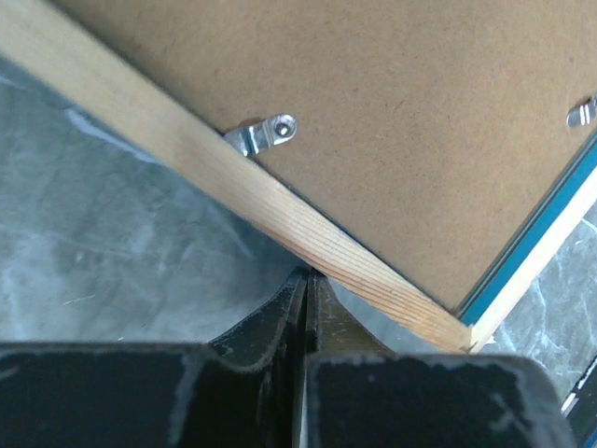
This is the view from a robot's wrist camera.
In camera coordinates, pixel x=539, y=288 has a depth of 0.208m.
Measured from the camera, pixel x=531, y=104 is 0.157m away.
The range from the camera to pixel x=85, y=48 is 0.095m.
